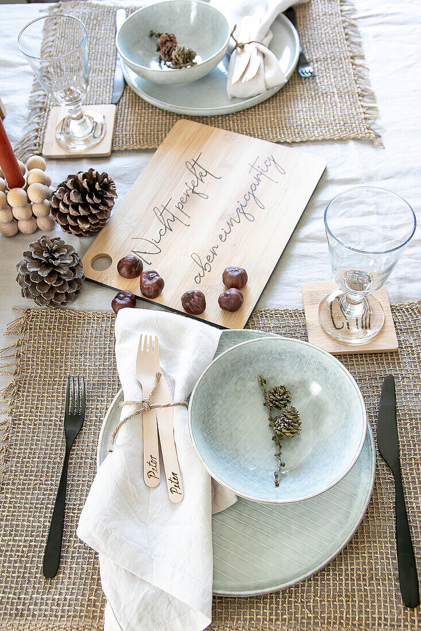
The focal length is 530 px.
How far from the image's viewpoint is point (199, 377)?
667mm

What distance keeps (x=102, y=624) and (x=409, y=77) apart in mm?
1102

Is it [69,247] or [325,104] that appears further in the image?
[325,104]

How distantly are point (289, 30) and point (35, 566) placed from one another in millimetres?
1080

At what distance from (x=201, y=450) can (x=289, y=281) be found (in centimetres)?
35

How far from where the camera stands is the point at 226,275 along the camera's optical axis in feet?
2.69

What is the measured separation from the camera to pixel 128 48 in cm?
105

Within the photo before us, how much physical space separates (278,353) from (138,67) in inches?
25.0

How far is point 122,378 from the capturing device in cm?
69

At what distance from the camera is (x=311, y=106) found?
3.43 ft

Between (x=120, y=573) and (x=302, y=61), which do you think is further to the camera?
(x=302, y=61)

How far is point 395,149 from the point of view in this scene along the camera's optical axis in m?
0.99

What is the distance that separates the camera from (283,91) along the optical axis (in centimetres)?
107

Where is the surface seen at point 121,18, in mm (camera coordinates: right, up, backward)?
(-196, 655, -1161)

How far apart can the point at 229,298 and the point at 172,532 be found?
0.35 meters

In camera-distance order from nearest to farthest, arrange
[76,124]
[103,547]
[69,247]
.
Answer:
[103,547], [69,247], [76,124]

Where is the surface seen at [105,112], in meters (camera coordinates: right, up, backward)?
(-0.21, 0.41, -1.06)

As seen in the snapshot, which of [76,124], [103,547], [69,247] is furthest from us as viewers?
[76,124]

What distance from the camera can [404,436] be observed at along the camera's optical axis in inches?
27.4

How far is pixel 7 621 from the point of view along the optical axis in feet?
1.96

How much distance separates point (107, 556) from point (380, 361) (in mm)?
451

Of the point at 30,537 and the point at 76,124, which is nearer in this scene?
the point at 30,537

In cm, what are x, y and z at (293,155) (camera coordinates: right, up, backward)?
(15, 30, -98)
